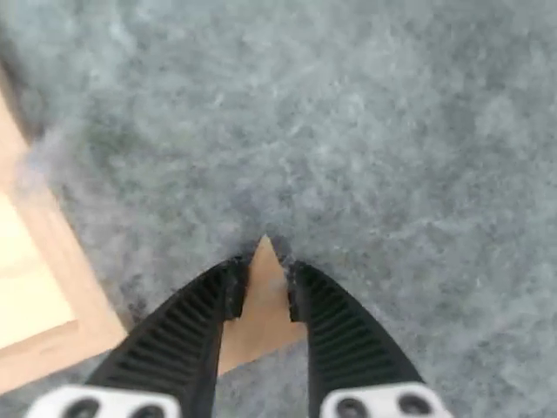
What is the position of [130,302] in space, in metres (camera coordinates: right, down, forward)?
(-0.045, 0.031, 0.123)

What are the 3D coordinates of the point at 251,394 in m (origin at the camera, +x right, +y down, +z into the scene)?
(-0.007, 0.065, 0.136)

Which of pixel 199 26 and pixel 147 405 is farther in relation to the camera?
pixel 199 26

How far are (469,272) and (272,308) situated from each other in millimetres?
69

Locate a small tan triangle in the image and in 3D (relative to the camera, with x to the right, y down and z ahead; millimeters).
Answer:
(261,306), at (-4, 33, 128)

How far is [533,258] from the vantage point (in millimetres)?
138

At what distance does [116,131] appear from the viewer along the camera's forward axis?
0.112 meters

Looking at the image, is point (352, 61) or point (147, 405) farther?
point (352, 61)

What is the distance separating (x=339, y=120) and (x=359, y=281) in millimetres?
53

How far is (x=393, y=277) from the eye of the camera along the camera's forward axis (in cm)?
13.3

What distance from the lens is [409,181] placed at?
12.6cm

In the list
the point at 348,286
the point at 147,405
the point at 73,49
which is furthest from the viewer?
the point at 348,286

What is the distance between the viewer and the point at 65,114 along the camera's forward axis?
0.109 meters

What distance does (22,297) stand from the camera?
11.7 cm

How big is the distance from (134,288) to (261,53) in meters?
0.080

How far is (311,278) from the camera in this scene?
11.9cm

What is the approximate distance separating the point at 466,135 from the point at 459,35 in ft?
0.098

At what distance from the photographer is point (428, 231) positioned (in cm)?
13.1
